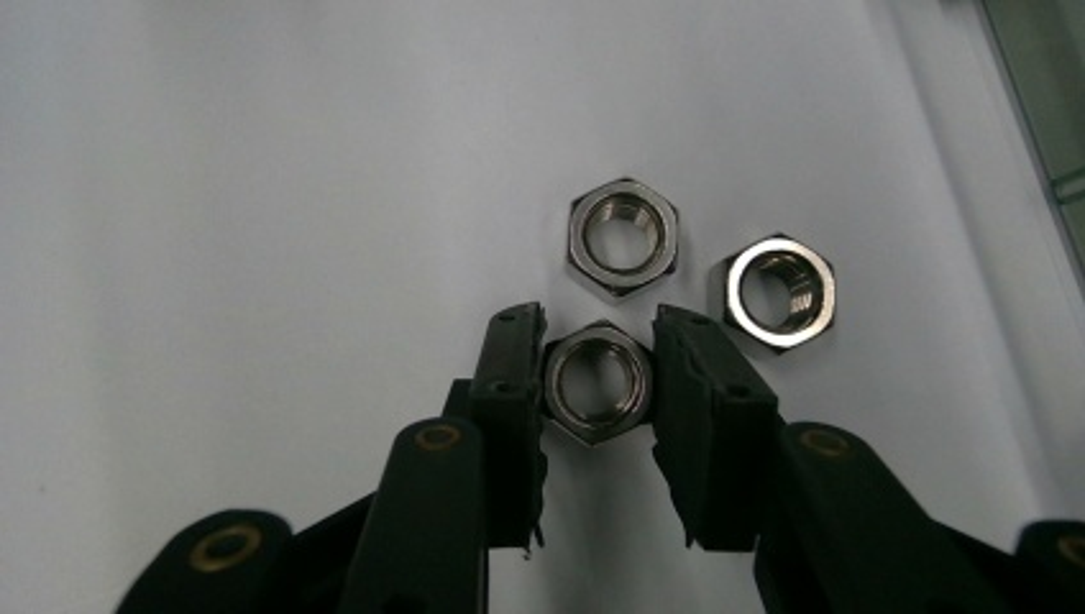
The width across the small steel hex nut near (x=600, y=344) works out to 1.8 centimeters.
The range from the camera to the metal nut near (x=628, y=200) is 10.9 centimeters.
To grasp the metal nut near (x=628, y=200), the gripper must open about 2.0 centimeters.
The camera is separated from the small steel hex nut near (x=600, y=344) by 9.4 centimeters.
